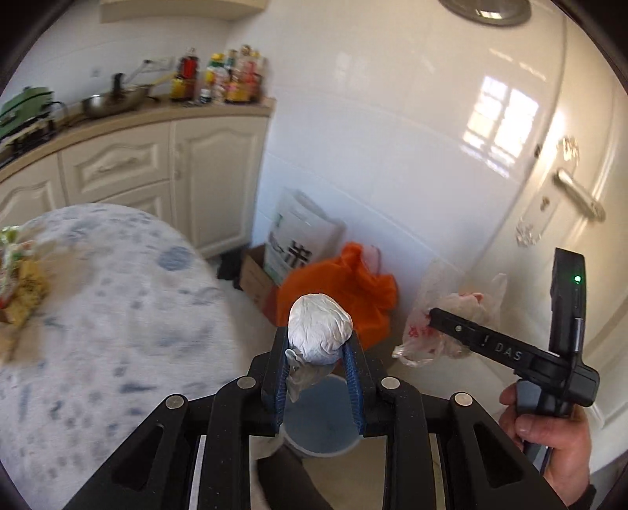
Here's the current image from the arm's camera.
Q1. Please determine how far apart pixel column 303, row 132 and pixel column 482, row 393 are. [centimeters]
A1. Around 111 centimeters, point to point.

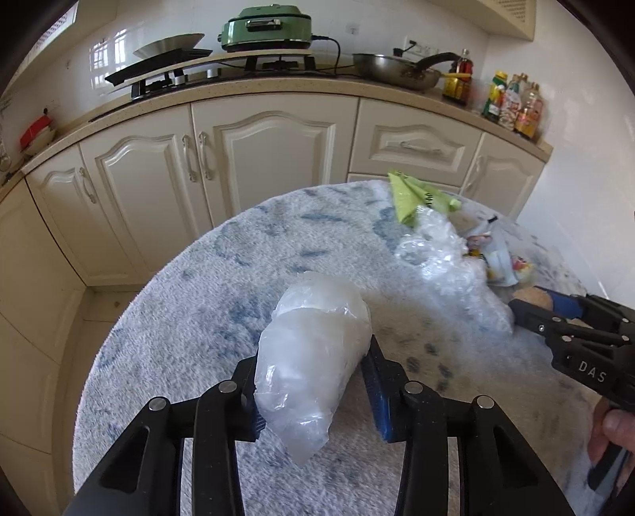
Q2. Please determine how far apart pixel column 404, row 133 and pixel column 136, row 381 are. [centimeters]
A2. Around 66 centimeters, point to point.

